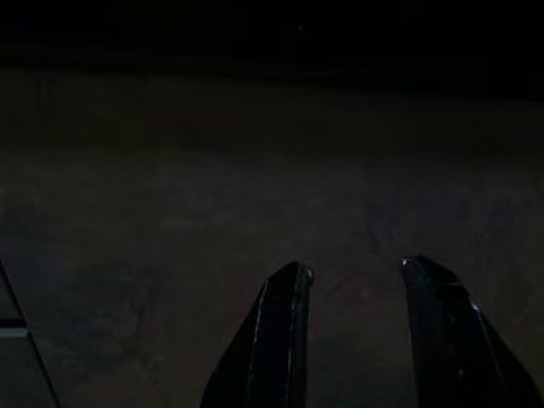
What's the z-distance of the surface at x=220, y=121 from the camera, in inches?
9.8in
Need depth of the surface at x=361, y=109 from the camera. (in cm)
24.6cm
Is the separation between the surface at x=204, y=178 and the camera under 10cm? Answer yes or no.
no
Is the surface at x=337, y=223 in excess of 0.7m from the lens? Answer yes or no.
no
